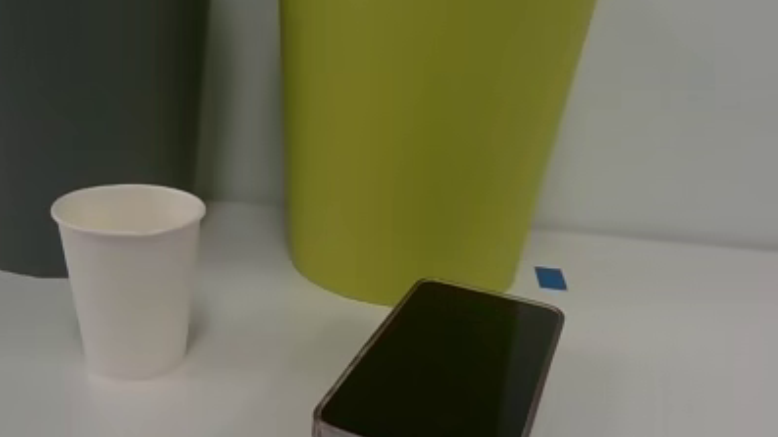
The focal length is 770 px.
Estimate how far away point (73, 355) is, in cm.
40.7
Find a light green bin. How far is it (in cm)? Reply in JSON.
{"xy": [434, 81], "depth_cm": 40.7}
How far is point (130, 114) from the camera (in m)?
0.450
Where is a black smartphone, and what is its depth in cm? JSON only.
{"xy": [447, 381], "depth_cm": 33.0}
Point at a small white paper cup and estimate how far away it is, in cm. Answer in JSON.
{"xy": [130, 277], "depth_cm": 35.2}
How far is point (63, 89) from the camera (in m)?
0.425
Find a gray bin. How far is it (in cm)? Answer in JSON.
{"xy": [48, 59], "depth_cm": 41.4}
